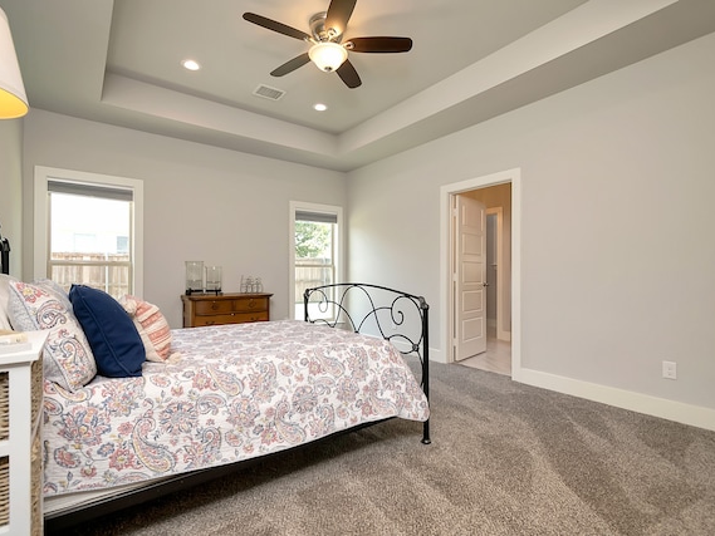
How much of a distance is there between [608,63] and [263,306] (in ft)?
13.2

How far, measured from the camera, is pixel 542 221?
11.4 ft

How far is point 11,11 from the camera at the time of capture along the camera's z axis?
2.23m

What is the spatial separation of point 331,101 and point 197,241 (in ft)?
7.38

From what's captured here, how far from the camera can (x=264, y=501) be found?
5.69 feet

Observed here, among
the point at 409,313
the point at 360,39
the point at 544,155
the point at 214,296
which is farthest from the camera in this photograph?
the point at 409,313

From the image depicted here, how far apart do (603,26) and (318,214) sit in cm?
390

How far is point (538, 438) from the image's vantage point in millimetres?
2374

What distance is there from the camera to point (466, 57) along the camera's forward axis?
320 centimetres

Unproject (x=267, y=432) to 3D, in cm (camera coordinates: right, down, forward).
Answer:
(-42, 77, 172)

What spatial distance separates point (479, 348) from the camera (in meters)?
4.80

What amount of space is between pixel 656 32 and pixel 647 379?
2474 mm

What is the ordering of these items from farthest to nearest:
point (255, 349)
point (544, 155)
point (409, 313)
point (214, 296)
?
point (409, 313) → point (214, 296) → point (544, 155) → point (255, 349)

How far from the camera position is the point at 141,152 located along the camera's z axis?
409 centimetres

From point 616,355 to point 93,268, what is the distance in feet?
16.5

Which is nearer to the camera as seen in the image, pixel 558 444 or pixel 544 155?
pixel 558 444

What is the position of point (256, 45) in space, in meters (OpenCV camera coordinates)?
(-0.83, -1.83, 3.04)

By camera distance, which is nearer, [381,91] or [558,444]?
[558,444]

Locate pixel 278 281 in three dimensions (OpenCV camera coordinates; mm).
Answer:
(-1087, 188, 5060)

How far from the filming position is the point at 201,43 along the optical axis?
299 cm

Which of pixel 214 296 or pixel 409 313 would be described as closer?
pixel 214 296

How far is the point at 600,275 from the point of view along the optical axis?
10.1ft

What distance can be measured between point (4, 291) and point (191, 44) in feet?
7.91
